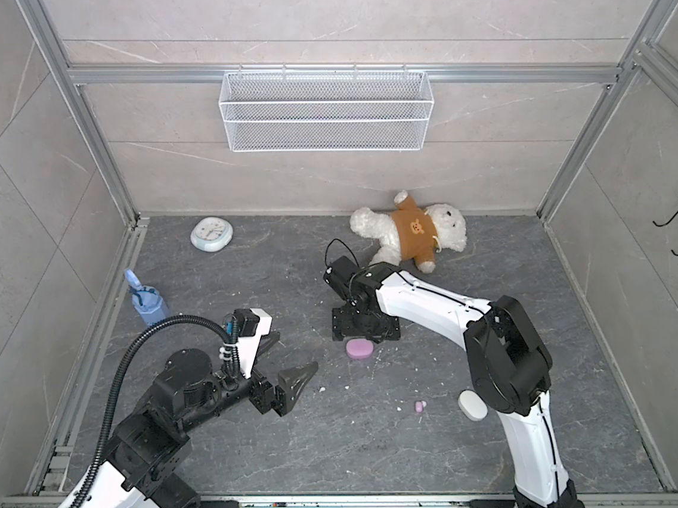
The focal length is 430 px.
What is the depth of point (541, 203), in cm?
125.1
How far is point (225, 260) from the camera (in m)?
1.134
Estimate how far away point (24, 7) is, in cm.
81.3
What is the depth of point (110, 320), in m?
1.039
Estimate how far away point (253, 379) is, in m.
0.602
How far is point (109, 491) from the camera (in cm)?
48.6
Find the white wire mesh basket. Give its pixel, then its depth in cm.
(255, 100), 93.9 cm
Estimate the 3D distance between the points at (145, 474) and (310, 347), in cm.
50.7
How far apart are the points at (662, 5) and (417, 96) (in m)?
0.474
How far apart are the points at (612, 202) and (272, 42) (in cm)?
85.2
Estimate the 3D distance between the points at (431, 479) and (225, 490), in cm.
37.8
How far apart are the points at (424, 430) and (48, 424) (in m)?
0.773
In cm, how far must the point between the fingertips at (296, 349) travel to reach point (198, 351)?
18.5
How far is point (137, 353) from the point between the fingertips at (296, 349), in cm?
26.5
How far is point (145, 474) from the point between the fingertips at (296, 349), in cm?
27.3
